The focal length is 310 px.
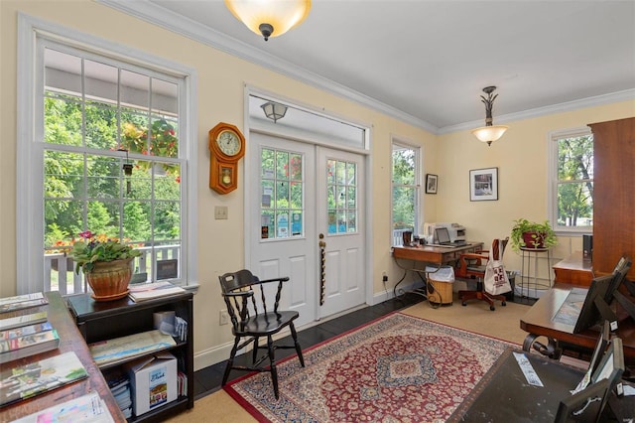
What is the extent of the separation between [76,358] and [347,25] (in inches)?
101

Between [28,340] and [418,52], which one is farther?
[418,52]

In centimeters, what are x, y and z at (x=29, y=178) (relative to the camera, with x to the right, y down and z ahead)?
(-165, -19, 177)

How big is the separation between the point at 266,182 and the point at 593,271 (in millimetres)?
2601

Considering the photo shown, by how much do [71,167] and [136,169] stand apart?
0.37 m

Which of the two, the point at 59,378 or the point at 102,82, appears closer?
the point at 59,378

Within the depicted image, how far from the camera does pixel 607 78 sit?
10.9 ft

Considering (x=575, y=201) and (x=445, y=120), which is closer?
(x=575, y=201)

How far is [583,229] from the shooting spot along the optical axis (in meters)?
3.97

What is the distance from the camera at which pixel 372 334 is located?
3078mm

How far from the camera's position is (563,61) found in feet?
9.66

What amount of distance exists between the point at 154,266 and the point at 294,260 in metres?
1.36

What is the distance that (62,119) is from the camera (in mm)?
1938

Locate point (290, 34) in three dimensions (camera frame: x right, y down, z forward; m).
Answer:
(-0.22, -1.42, 2.47)

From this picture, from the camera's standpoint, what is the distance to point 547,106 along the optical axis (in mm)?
4160

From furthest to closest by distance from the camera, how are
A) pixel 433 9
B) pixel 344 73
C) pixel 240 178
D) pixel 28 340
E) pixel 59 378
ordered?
pixel 344 73
pixel 240 178
pixel 433 9
pixel 28 340
pixel 59 378

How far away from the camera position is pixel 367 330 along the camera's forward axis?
10.4 feet

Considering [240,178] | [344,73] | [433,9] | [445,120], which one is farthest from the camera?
[445,120]

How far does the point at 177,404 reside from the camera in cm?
188

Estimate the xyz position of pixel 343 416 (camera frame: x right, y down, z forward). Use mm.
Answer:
(161, 1254, 1892)

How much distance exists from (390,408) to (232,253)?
1639 millimetres

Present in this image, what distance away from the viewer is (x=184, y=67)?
236 centimetres

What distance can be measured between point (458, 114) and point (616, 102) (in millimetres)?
1740
